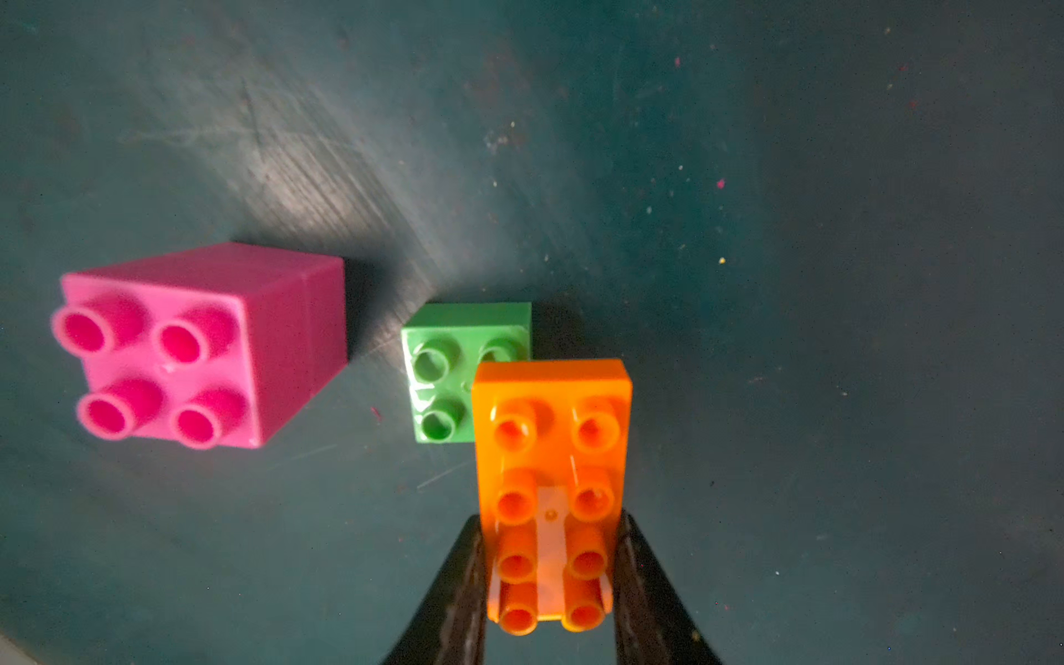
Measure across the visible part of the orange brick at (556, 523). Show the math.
True span ≈ 6.1 cm
Edge pixels: (550, 360), (560, 620)
Span in pixels = √((560 − 550)² + (620 − 360)²) = 260 px
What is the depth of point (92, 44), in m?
0.091
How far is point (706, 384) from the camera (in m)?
0.126
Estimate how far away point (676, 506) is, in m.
0.141
